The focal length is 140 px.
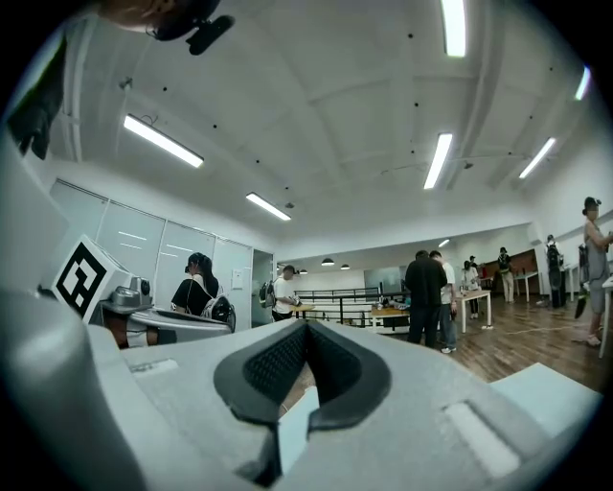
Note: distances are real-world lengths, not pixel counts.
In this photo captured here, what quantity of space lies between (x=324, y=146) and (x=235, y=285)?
345.0 cm

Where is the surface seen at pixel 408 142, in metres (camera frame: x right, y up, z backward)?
(1.841, 1.925, -2.009)

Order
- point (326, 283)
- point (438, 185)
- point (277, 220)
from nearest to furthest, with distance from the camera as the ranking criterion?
point (438, 185)
point (277, 220)
point (326, 283)

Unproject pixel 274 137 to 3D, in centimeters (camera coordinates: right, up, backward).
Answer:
(-58.9, 188.0, -211.5)

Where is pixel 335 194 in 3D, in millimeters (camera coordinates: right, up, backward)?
(719, 1395, -3678)

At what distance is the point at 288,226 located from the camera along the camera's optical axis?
4.723 m

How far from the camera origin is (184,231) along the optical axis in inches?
87.00

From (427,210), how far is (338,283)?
5083mm

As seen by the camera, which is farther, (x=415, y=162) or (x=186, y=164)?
(x=415, y=162)

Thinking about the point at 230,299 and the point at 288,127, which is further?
the point at 230,299

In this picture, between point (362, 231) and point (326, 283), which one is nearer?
point (362, 231)

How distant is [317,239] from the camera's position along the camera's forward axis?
419.5cm

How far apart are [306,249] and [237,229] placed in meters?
2.010

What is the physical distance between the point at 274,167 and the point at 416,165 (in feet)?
9.916

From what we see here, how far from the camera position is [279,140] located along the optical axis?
2180 millimetres

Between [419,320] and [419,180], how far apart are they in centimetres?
315.9

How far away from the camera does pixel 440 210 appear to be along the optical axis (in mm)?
2838

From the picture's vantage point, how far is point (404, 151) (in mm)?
2238

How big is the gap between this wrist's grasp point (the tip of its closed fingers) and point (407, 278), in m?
2.300

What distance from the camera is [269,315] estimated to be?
4000 millimetres

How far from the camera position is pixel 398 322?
3327mm

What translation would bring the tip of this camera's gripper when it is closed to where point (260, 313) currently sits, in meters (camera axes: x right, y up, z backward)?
(-1.406, -1.878, -3.777)

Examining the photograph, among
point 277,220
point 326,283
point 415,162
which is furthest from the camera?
point 326,283

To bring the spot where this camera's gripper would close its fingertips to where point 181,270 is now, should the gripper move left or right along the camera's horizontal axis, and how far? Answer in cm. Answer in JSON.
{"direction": "left", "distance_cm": 225.8}

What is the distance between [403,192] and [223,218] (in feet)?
15.115

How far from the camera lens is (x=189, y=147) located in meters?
1.888

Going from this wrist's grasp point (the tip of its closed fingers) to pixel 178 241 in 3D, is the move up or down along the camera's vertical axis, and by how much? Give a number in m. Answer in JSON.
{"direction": "up", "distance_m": 0.154}
